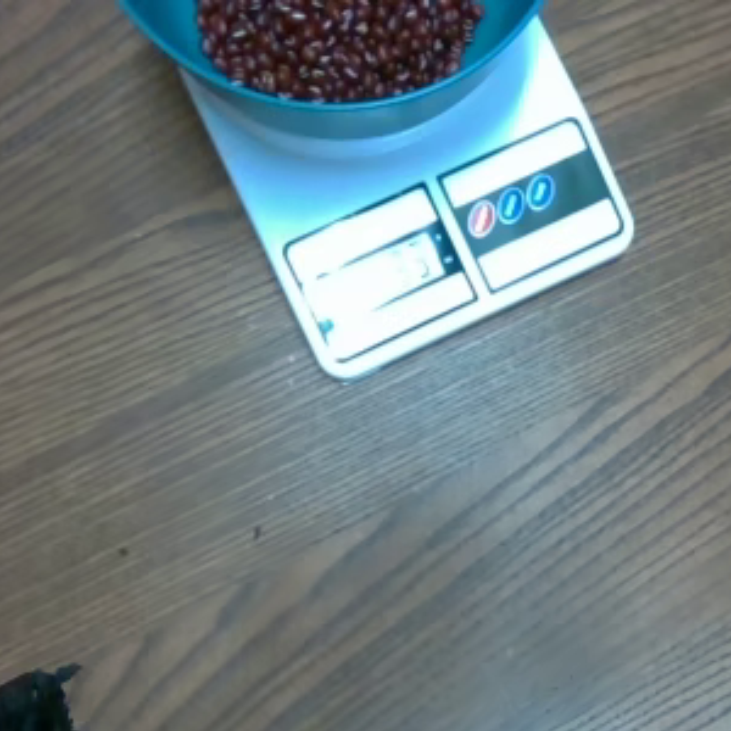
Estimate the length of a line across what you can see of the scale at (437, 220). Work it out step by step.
True span ≈ 15.2 cm
Edges: (256, 233), (571, 85)
Span in pixels = √((571 − 256)² + (233 − 85)²) = 348 px
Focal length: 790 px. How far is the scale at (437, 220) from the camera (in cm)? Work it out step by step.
Depth = focal length × true span ÷ span in pixels = 790 × 15.2 ÷ 348 = 34.5 cm
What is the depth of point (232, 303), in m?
0.35
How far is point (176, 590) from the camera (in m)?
0.34
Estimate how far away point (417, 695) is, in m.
0.35
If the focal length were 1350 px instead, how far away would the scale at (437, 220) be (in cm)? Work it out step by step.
Depth = focal length × true span ÷ span in pixels = 1350 × 15.2 ÷ 348 = 59.0 cm
